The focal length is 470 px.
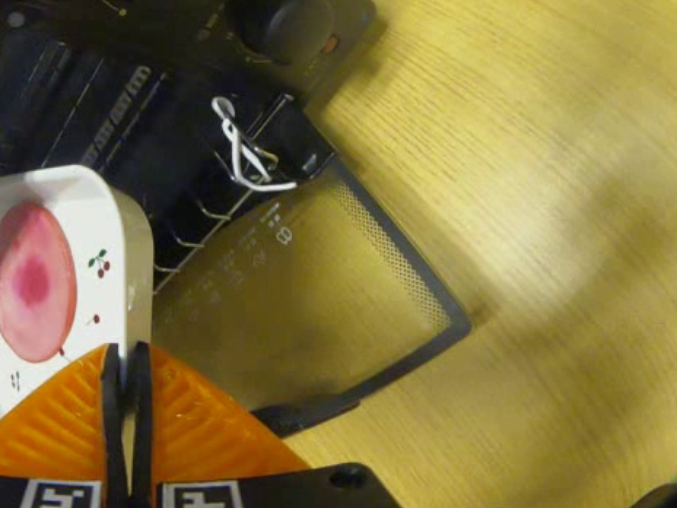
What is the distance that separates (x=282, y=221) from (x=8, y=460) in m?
0.186

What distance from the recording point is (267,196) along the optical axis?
0.226 meters

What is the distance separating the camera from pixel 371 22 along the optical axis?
0.201 metres

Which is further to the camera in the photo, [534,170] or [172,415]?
[534,170]

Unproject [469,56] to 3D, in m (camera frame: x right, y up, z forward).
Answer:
(0.069, 0.096, 0.197)

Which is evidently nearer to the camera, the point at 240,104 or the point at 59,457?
the point at 59,457

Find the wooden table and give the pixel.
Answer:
(596,105)

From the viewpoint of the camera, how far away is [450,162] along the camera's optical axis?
206 millimetres

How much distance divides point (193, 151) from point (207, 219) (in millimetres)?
41

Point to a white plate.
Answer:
(117, 244)

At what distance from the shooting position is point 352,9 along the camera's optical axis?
0.185m

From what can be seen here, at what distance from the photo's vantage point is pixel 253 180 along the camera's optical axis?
0.673 feet

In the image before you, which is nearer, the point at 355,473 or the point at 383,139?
the point at 355,473

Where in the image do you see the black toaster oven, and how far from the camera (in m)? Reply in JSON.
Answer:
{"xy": [70, 47], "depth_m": 0.117}

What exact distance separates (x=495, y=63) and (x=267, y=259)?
15.8cm

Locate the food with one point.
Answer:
(32, 281)

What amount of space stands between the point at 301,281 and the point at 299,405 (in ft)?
0.239

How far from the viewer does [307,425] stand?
0.720 ft

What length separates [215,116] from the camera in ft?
0.633

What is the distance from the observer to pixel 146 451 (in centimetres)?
9.0

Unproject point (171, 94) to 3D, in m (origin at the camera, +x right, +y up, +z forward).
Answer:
(-0.064, 0.072, 0.167)
